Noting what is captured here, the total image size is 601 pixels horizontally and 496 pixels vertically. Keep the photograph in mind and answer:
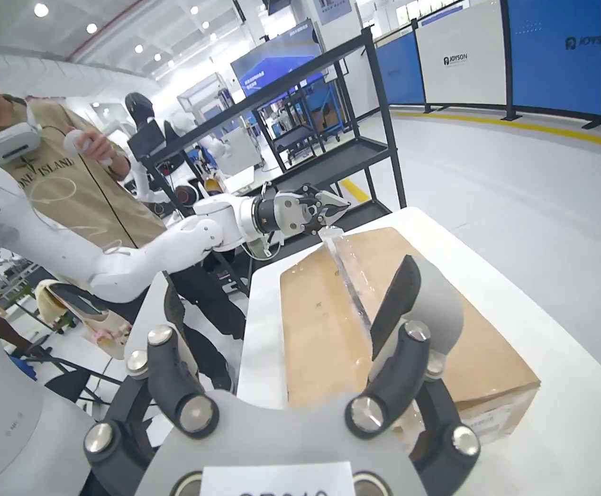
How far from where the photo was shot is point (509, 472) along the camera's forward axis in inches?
10.13

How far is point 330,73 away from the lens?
315.6 centimetres

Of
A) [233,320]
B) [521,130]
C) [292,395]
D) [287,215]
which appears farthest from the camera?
[521,130]

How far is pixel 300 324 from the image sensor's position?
13.49 inches

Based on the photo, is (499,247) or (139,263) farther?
(499,247)

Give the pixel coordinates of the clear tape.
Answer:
(349,277)

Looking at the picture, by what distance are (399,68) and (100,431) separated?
425.8 centimetres

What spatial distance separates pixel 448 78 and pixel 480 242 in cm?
241.9

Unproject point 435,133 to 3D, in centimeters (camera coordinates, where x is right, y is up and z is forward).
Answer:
(147.5, 122.8, 253.2)

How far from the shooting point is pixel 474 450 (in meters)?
0.064

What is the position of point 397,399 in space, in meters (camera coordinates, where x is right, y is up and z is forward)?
(0.027, -0.043, 0.065)

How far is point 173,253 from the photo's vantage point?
0.432 metres

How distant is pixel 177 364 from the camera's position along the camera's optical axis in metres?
0.071

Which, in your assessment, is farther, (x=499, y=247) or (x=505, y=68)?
(x=505, y=68)

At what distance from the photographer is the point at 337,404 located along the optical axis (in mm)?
64

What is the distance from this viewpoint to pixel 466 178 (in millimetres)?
1703

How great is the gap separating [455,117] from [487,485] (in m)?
3.414

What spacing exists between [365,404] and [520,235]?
5.177 ft
